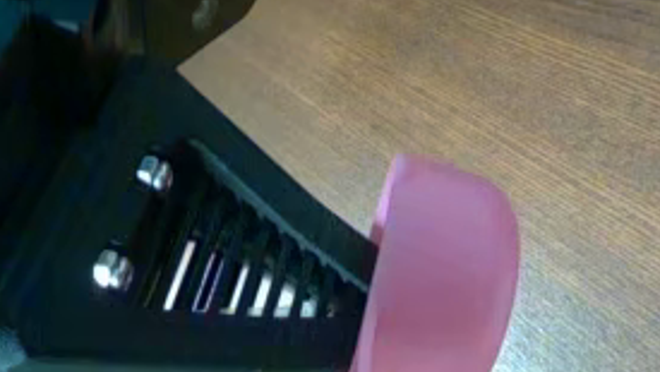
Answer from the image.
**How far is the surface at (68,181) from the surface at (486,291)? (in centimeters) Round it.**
7 cm

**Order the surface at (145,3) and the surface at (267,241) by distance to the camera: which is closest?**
The surface at (267,241)

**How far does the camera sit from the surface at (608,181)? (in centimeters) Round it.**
33 cm

